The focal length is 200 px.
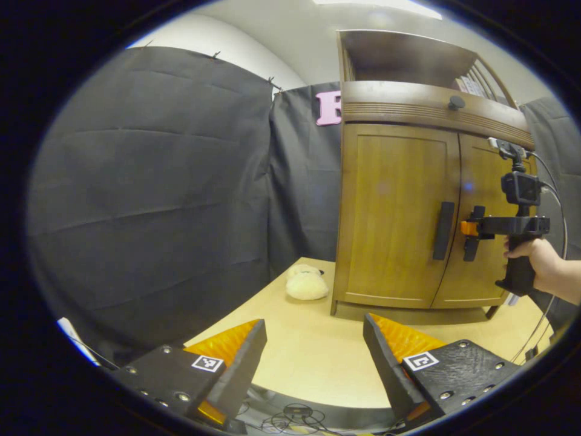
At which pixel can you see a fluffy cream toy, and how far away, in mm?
(307, 286), 705 mm

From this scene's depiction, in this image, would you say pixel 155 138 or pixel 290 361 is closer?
pixel 290 361

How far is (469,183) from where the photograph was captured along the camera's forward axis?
0.332 m

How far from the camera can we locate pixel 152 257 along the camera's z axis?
2.554 ft

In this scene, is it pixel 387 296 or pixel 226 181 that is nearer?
pixel 387 296

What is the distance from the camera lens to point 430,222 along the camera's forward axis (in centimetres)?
40.8

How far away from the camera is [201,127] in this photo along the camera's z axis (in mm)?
947

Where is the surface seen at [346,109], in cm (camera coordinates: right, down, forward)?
(15.0, -34.8, 45.1)

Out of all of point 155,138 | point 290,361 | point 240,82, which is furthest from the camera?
point 240,82

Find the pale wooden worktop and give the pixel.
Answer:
(315, 369)

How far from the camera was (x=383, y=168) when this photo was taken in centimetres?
44.6

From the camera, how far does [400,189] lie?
43.4 cm

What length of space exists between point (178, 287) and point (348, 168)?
105.9 centimetres

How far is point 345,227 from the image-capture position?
52.4 cm

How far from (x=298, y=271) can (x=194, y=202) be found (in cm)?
70.1

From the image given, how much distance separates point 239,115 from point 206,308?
1487 millimetres

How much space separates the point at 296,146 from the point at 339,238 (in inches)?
42.35

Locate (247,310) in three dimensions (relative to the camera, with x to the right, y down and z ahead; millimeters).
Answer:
(-168, 388, 631)

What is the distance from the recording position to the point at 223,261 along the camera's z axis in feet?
3.818
